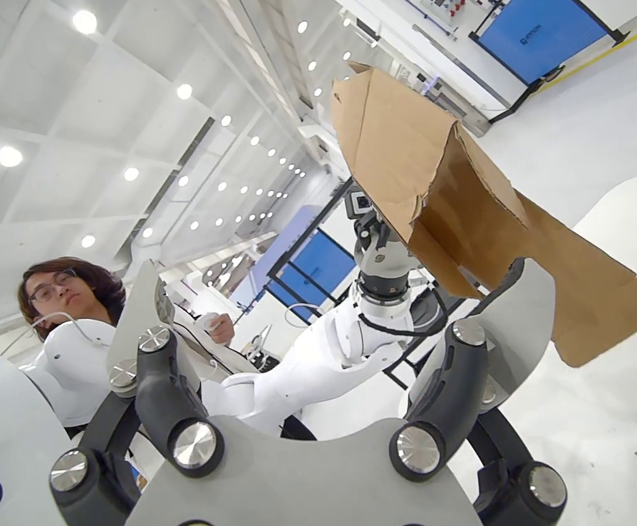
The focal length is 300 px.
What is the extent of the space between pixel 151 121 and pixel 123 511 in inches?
191.74

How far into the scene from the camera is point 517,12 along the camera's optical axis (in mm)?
2709

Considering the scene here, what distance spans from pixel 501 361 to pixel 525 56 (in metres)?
4.457

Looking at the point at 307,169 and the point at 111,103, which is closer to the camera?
the point at 111,103

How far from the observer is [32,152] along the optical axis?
2.965 m

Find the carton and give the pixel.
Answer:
(411, 170)

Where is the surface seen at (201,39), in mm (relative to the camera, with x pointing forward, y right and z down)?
(3702, -1597, -2928)

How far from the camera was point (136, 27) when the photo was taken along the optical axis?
296.8cm

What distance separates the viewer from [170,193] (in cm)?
500.4

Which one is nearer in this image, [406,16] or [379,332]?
[379,332]

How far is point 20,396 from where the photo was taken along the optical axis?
0.269 m

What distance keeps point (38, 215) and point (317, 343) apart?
15.146 feet

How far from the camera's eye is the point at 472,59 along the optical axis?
345.9 cm

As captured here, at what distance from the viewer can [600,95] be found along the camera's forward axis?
213.1 centimetres

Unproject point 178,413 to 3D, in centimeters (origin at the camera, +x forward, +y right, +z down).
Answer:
(6.8, -3.3, 3.4)

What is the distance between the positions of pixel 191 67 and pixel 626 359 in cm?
495.8

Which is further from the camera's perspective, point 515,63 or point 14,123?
point 515,63

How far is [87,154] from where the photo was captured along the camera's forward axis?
3.502m
